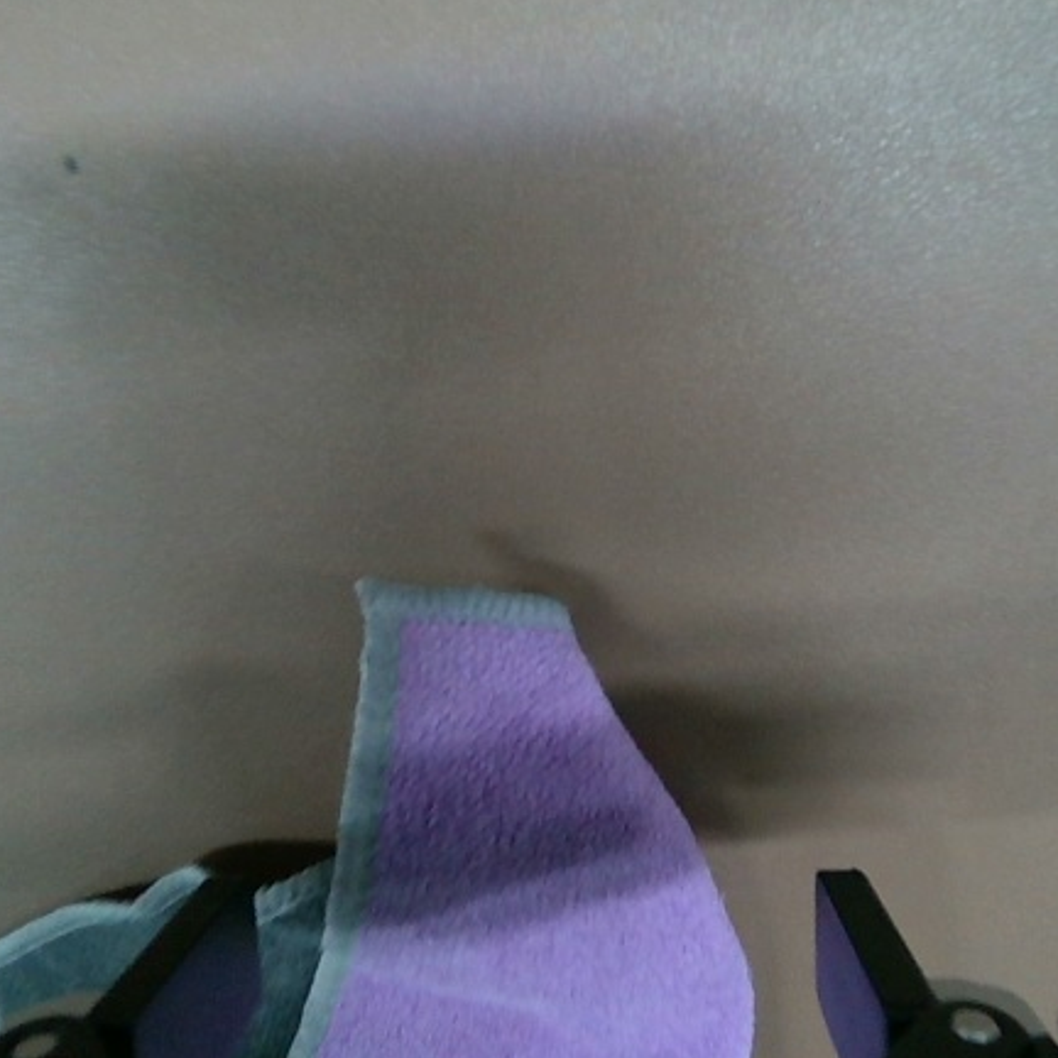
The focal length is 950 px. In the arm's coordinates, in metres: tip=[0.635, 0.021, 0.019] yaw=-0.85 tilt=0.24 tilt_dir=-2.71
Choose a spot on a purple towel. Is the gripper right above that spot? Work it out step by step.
Purple towel: pixel (532, 956)
Spot straight below the gripper: (543, 854)
Error right in the image ≈ -0.002 m
Error up in the image ≈ -0.021 m
Image right, in the arm's axes = (cos(yaw), sin(yaw)) = (cos(-0.85), sin(-0.85)) = (0.660, -0.751)
Image up, in the arm's axes = (-sin(yaw), cos(yaw)) = (0.751, 0.660)
Move = error right × image right + error up × image up = -0.002 × (0.660, -0.751) + (-0.021) × (0.751, 0.660) = (-0.017, -0.012) m
New position = tip + move = (0.635, 0.021) + (-0.017, -0.012) = (0.618, 0.009) m
Distance to move = √((-0.017)² + (-0.012)²) = 0.021 m
Lined up (within 0.02 m)? 0.021 ≥ 0.02, so no
